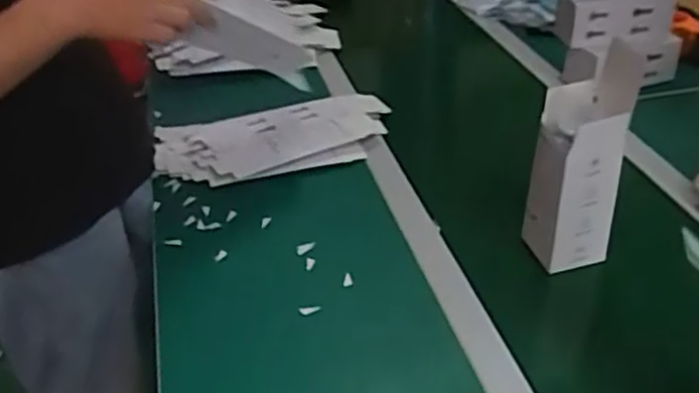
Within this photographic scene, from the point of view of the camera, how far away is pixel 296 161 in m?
0.95

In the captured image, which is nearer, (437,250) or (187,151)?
(437,250)

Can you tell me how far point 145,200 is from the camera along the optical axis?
927 mm

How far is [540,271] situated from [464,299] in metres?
0.10

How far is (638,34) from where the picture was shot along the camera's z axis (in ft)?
3.75

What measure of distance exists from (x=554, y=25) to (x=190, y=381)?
0.94 metres

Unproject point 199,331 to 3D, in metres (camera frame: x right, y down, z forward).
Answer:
(-0.179, 0.161, 0.838)

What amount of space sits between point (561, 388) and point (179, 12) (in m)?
0.58

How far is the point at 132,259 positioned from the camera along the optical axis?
3.077ft

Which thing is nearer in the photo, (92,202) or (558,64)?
(92,202)

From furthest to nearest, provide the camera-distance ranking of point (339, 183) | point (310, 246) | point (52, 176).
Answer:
point (339, 183) > point (310, 246) > point (52, 176)

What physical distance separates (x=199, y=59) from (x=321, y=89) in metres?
0.22

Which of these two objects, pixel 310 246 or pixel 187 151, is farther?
pixel 187 151

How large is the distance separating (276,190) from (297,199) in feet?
0.13

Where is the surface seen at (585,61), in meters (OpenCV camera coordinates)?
(0.392, -0.223, 1.161)

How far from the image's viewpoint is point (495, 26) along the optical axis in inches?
57.64

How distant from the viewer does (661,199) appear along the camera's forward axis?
90.9cm

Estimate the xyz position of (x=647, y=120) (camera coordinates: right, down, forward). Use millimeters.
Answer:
(475, -121, 1115)

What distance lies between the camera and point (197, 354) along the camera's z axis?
83.8 centimetres

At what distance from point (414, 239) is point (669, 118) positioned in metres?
0.53

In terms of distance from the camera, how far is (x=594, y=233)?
777 millimetres

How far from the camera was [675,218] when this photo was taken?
89.3 cm

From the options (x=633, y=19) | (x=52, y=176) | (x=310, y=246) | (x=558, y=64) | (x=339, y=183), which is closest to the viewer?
(x=52, y=176)
